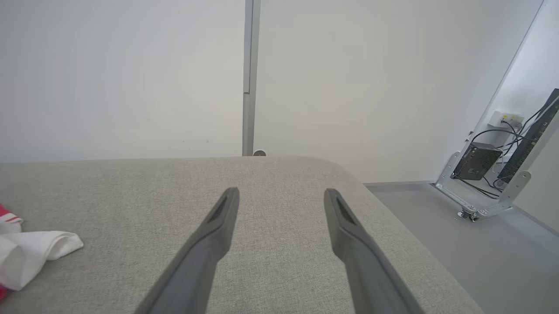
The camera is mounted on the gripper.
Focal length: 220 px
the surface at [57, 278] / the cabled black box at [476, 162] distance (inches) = 68.0
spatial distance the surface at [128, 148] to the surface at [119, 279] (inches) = 19.5
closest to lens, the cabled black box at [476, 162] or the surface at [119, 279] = surface at [119, 279]
